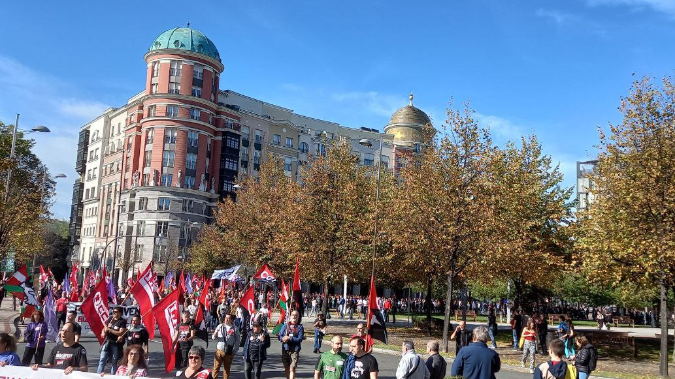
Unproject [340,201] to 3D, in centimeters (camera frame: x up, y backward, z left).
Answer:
(-62, -2849, -16)

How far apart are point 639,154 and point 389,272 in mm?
16012

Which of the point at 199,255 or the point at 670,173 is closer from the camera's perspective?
the point at 670,173

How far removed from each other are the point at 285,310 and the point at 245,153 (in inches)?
2260

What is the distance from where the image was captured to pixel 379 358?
66.6 feet

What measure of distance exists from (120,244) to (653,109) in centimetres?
6118

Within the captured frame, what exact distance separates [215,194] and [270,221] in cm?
3430

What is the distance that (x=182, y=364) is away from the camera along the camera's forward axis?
40.8ft

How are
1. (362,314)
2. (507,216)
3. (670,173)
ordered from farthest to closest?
(362,314), (507,216), (670,173)

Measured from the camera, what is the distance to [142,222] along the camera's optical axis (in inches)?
2507

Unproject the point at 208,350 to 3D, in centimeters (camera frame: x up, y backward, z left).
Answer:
(-559, -1875, 446)

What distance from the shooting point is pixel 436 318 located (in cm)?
3506

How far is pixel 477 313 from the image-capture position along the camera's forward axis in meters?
49.6

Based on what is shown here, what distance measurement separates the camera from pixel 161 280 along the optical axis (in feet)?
193

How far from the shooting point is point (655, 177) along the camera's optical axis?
1841 centimetres

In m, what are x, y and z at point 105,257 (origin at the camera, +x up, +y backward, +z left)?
(-8.63, -68.92, 29.44)

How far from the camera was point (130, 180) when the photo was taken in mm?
68715

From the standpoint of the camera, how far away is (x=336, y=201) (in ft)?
92.9

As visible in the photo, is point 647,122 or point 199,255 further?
point 199,255

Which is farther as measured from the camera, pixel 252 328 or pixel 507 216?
pixel 507 216

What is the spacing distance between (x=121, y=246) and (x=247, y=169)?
63.0ft

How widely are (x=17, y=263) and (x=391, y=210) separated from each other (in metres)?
35.4

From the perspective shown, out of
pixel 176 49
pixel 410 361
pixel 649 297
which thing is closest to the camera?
pixel 410 361
